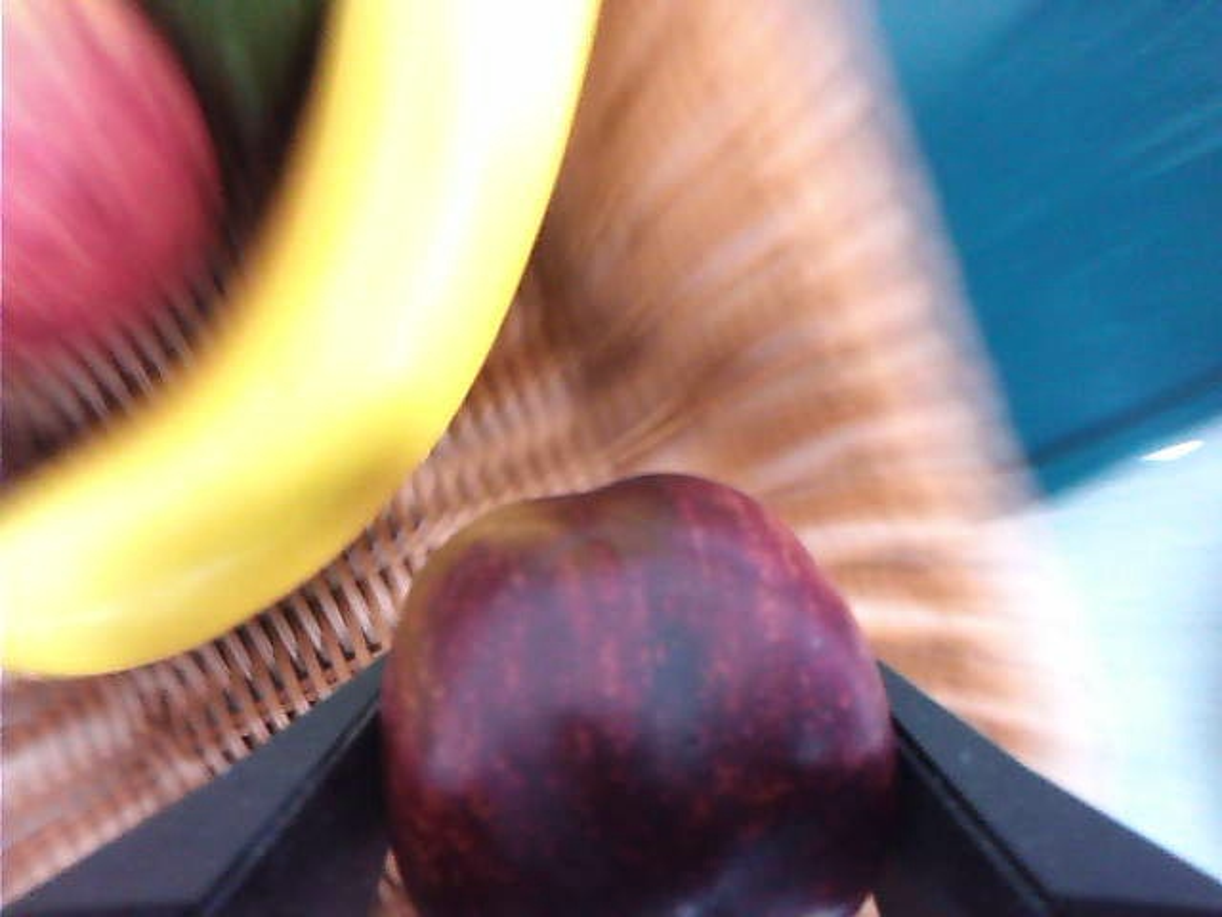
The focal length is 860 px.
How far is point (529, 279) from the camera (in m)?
0.209
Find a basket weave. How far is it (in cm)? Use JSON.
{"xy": [764, 342], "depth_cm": 17.4}
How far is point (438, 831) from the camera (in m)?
0.085
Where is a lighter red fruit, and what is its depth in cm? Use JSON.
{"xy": [84, 182], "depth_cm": 13.8}
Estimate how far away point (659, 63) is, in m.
0.169
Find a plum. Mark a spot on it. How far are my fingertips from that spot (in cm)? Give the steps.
Where the fingertips would meet: pixel (632, 668), depth ≈ 12.3 cm
Plum: pixel (642, 707), depth ≈ 8.3 cm
Ahead = object depth - fingertip depth = 8.3 - 12.3 = -4.0 cm
Right of the fingertips ≈ 0.1 cm
Down from the fingertips ≈ -0.6 cm
Total distance = √(ahead² + right² + down²) = √((-4.0)² + 0.1² + (-0.6)²) = 4.0 cm
